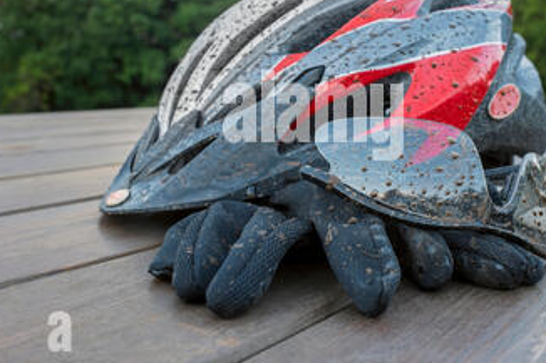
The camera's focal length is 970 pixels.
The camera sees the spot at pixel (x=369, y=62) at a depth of 0.605 m.
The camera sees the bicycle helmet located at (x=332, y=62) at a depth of 0.610 m.
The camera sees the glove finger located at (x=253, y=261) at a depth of 0.490 m.
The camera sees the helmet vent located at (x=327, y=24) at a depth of 0.651 m.
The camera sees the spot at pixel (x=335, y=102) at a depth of 0.599 m.
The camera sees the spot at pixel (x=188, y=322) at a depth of 0.479 m.
